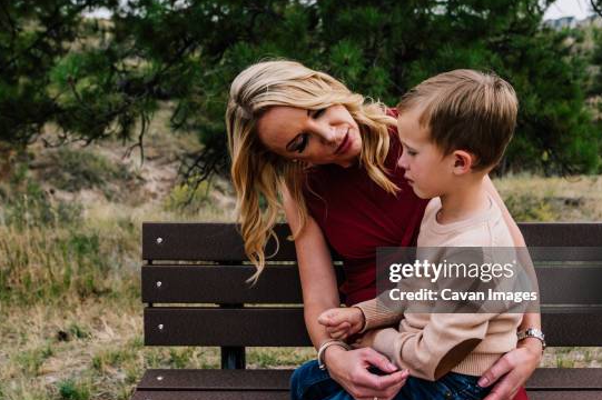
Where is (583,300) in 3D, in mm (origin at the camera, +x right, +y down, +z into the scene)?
(884, 315, 2511)

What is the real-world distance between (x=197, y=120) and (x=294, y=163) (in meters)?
4.17

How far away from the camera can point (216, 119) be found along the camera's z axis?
5.75 meters

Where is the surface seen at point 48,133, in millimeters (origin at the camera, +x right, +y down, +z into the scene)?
(-3648, -956, 11742)

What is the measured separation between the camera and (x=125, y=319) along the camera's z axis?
406cm

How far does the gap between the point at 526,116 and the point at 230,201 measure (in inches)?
177

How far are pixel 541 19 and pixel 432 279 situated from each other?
5137mm

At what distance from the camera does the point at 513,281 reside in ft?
5.83

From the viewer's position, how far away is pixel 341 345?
200cm

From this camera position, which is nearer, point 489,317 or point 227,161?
point 489,317

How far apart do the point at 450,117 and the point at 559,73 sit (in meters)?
4.59

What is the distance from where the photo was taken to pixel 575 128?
19.9 feet

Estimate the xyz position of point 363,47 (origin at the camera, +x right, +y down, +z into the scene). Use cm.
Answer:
(41, -101, 535)

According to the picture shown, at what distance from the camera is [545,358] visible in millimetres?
3632

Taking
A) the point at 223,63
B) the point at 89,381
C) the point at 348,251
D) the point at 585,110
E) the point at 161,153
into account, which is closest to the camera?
the point at 348,251

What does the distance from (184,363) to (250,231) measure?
58.3 inches

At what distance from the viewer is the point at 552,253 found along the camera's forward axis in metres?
2.46

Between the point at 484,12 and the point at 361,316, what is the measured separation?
164 inches

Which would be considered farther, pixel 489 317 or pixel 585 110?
pixel 585 110

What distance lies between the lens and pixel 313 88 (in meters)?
1.99

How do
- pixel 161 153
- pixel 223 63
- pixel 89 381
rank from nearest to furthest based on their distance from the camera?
pixel 89 381
pixel 223 63
pixel 161 153

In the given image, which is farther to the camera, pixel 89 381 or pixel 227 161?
pixel 227 161

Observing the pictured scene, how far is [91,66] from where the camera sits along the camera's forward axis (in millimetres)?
5743
